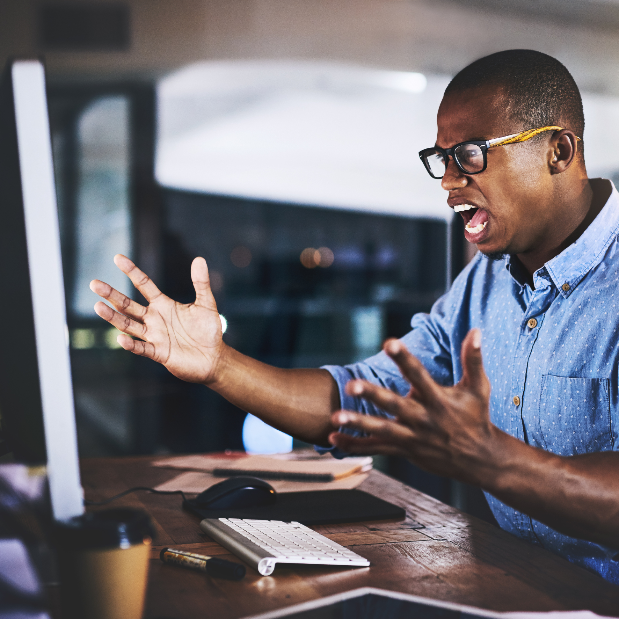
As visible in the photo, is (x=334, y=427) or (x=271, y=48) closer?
(x=334, y=427)

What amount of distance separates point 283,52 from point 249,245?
1235 millimetres

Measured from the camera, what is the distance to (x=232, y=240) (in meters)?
3.93

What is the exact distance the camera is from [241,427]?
406 centimetres

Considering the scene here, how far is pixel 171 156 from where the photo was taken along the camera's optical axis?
12.4ft

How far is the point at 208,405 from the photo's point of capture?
13.0 ft

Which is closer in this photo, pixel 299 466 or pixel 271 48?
pixel 299 466

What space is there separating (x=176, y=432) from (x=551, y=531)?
2.99 meters

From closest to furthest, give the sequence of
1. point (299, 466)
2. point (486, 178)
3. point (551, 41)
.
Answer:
1. point (486, 178)
2. point (299, 466)
3. point (551, 41)

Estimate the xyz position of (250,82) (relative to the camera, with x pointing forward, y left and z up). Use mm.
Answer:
(3867, 368, 1425)

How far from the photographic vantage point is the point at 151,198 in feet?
12.3

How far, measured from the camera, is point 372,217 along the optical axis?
4.28 m

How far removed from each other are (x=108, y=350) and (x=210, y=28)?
80.6 inches

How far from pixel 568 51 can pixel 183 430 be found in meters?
3.72

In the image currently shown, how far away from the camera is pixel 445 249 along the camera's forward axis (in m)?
4.40

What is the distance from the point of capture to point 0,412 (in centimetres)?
78

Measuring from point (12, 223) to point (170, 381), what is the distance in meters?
3.31

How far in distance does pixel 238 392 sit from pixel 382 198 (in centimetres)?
322

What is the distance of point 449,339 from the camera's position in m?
1.58

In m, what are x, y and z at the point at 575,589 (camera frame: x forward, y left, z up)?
(0.84, -0.36, -0.38)

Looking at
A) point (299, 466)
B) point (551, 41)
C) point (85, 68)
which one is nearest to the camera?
point (299, 466)

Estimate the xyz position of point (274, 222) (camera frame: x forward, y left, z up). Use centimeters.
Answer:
(406, 23, 58)

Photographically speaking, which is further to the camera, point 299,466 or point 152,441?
point 152,441
